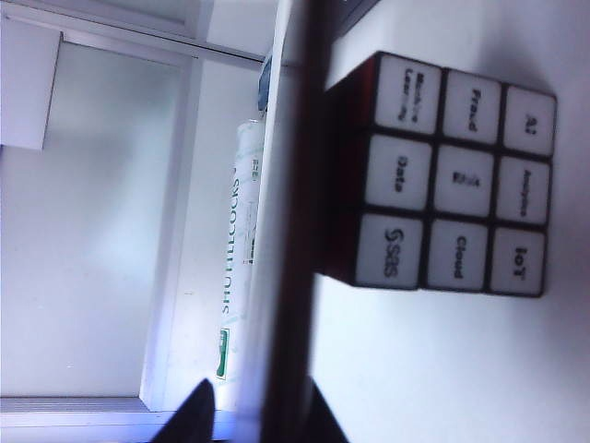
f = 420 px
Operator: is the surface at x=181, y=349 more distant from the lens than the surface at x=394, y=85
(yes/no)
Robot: Yes
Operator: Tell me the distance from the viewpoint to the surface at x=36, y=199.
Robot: About 61.9 cm
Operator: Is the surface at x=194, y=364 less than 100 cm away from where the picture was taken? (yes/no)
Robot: Yes
